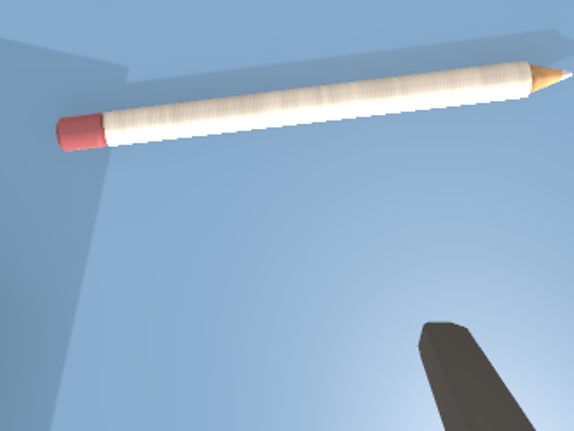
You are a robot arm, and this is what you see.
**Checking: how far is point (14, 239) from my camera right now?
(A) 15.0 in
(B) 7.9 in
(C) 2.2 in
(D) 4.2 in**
B

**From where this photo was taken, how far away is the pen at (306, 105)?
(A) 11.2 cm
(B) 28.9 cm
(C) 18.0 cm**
C

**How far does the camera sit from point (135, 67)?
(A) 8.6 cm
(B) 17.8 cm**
B

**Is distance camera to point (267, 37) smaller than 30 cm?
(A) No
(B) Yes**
B

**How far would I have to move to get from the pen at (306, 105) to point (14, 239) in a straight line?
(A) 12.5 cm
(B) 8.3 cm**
B

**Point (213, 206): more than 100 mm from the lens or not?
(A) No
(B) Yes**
B

